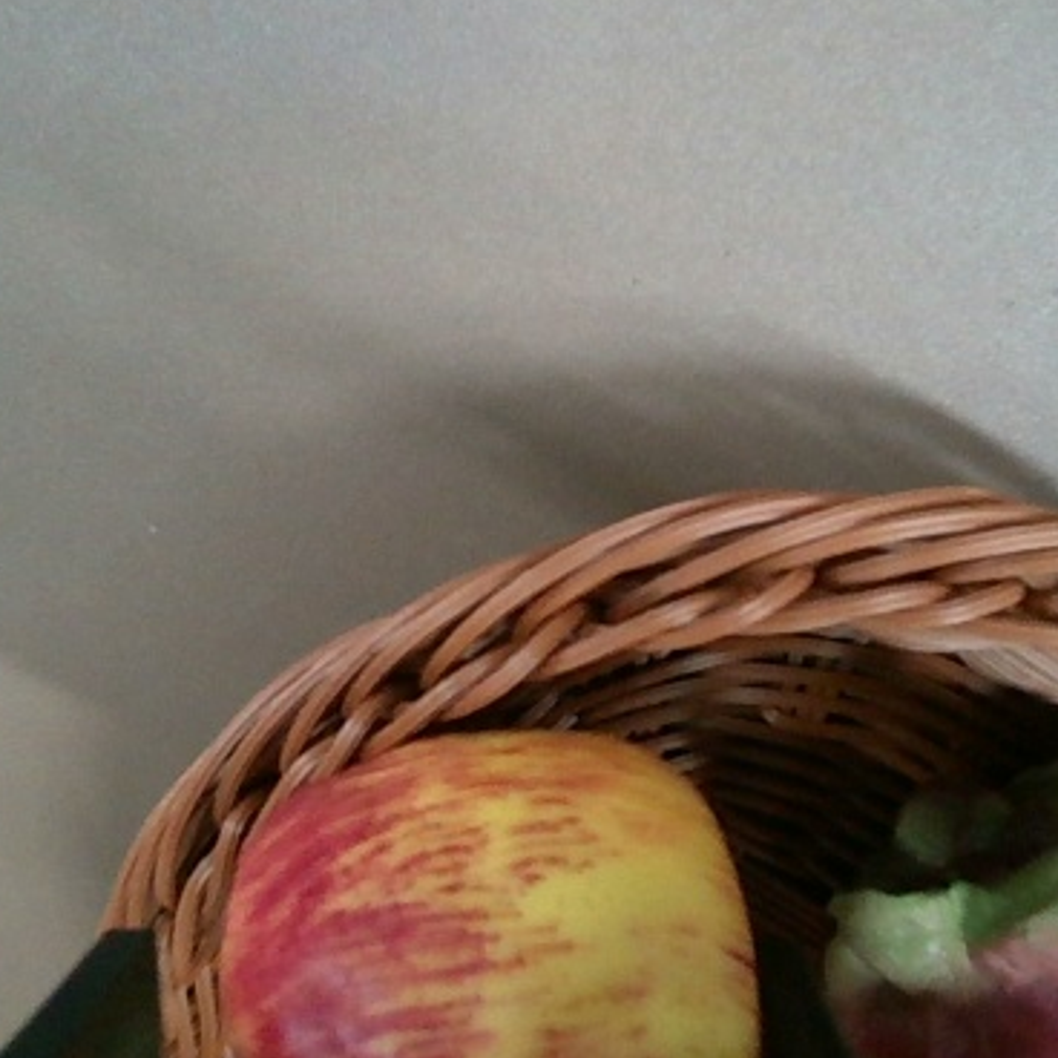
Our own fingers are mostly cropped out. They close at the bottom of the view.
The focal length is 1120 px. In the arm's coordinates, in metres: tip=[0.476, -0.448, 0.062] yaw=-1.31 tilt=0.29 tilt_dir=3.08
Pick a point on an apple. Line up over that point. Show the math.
Apple: pixel (490, 1013)
Spot straight below the gripper: (497, 779)
Error right in the image ≈ 0.013 m
Error up in the image ≈ 0.040 m (measured in the arm's xy plane; from this camera angle, the point appears below the landing spot)
Image right, in the arm's axes = (cos(yaw), sin(yaw)) = (cos(-1.31), sin(-1.31)) = (0.258, -0.966)
Image up, in the arm's axes = (-sin(yaw), cos(yaw)) = (0.966, 0.258)
Move = error right × image right + error up × image up = 0.013 × (0.258, -0.966) + 0.040 × (0.966, 0.258) = (0.042, -0.002) m
Target = tip + move = (0.476, -0.448) + (0.042, -0.002) = (0.518, -0.450) m
Length of the move = √(0.042² + (-0.002)²) = 0.042 m
Lined up before moving (within 0.02 m)? 0.042 ≥ 0.02, so no
